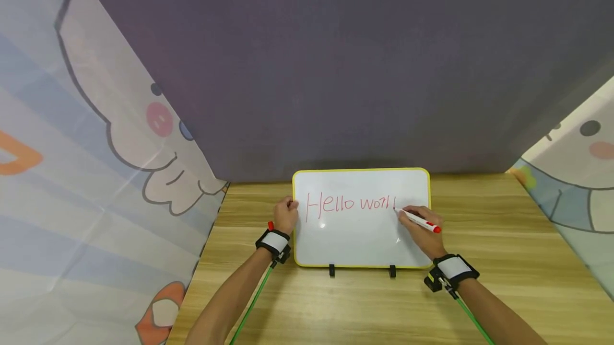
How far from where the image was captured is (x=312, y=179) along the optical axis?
575 mm

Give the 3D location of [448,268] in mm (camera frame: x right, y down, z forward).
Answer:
(268, 204, 414)

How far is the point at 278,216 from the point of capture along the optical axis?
51.7cm

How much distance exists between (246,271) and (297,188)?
252 mm

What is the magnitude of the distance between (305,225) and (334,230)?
0.076 meters

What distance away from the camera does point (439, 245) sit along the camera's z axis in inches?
17.74

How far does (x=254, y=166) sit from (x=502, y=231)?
750 mm

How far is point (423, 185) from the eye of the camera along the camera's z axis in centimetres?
54.5

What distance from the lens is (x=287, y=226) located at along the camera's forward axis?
19.87 inches

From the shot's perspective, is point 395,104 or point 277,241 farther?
point 395,104

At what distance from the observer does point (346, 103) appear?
1.919ft

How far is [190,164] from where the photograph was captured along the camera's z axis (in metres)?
0.591

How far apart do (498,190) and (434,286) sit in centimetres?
48.0

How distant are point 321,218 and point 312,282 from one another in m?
0.187

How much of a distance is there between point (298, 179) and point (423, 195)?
32.1 centimetres

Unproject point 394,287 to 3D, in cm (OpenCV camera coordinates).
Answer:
(21.3, 31.8, 54.1)

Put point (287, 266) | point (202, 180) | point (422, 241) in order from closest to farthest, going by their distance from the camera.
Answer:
1. point (422, 241)
2. point (287, 266)
3. point (202, 180)

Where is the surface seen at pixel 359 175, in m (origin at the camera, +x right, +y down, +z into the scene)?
(0.132, 0.008, 0.566)

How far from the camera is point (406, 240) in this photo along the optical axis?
0.547 m

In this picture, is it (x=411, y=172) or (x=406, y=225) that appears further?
(x=411, y=172)

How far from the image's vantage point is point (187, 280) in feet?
1.892

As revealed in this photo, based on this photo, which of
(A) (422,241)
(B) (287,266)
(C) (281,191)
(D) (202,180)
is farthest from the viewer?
(C) (281,191)

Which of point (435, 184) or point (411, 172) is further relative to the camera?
point (435, 184)
